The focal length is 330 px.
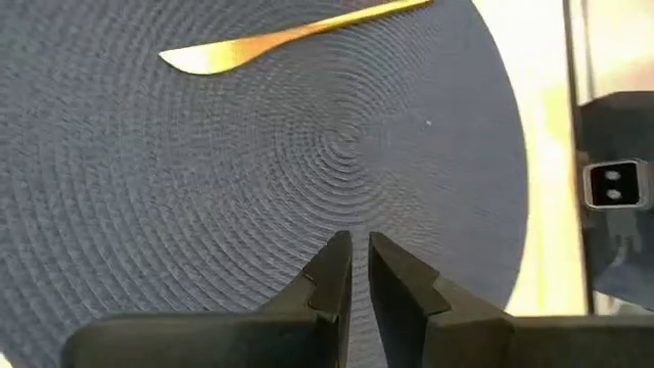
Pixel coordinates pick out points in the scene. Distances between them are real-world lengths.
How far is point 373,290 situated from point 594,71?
45.5 cm

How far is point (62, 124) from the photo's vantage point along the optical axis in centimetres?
15.2

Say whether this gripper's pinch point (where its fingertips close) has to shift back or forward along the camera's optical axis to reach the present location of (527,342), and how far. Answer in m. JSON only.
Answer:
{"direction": "back", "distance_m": 0.075}

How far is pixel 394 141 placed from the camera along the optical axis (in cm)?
23.8

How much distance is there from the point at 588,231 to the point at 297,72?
0.338 metres

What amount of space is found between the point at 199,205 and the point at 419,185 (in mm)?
152

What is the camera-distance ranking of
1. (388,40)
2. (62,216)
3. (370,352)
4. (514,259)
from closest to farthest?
1. (62,216)
2. (370,352)
3. (388,40)
4. (514,259)

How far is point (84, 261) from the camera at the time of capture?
15.0 cm

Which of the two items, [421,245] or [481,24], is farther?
[481,24]

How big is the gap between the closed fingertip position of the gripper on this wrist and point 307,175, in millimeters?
101

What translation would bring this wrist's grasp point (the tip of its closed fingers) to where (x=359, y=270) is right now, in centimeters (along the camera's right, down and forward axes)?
(0.9, 3.4, 10.4)

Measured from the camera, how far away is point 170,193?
16.9 centimetres

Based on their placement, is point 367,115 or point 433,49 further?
point 433,49

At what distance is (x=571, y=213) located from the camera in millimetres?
333

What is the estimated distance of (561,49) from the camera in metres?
0.360

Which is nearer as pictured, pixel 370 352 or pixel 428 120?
pixel 370 352

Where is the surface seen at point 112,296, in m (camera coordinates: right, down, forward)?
(-0.101, 0.051, 0.153)

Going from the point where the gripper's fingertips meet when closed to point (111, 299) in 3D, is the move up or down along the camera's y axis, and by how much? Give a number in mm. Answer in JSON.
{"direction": "down", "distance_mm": 33}

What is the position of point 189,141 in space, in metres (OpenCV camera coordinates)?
(-0.075, -0.025, 0.176)

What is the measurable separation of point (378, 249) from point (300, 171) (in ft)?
0.395

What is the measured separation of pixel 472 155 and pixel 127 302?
0.258 m

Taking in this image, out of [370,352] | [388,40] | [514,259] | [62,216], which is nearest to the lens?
[62,216]

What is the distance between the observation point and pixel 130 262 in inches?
6.20

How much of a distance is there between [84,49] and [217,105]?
0.065m

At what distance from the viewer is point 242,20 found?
0.643 feet

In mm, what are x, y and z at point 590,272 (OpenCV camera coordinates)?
(269, 87, 338)

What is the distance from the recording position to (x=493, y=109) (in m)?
0.292
